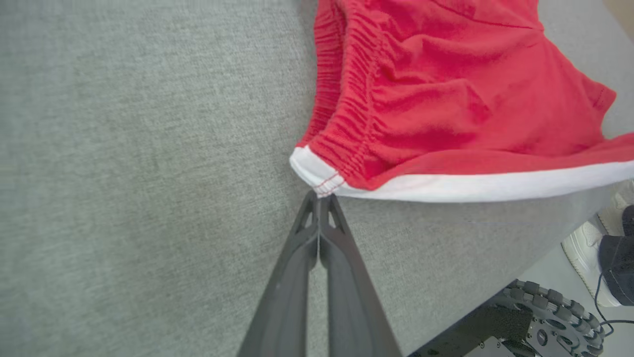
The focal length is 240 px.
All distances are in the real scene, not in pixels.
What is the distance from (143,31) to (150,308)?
115 millimetres

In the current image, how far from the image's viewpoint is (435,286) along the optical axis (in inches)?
5.26

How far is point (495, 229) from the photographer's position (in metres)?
0.154

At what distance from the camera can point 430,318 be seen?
13.1 centimetres

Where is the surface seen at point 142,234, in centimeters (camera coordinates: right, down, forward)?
(-6.4, 2.3, 8.8)

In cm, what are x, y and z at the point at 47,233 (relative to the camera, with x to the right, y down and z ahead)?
(-9.3, 2.1, 7.9)

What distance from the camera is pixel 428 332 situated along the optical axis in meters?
0.131

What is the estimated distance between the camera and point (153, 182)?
9.2 centimetres

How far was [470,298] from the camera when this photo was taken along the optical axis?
0.144 m

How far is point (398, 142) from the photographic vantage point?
12.0 centimetres

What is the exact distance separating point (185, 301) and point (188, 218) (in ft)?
0.097

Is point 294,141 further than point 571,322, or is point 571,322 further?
point 571,322

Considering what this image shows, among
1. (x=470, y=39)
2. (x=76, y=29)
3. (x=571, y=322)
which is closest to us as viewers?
(x=76, y=29)

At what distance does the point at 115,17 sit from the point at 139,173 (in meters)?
0.075

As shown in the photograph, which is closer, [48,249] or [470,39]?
[48,249]

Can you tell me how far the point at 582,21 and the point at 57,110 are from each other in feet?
1.492

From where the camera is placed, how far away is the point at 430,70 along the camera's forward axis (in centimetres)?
13.9

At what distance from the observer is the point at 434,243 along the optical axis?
0.133 metres

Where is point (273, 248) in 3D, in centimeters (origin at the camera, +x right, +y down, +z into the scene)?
(-1.8, 3.1, 9.9)

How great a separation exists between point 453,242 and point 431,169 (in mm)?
53

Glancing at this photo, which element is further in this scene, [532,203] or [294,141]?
[532,203]

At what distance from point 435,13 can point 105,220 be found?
199mm

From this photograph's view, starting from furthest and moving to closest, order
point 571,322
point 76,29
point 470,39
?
point 571,322, point 470,39, point 76,29
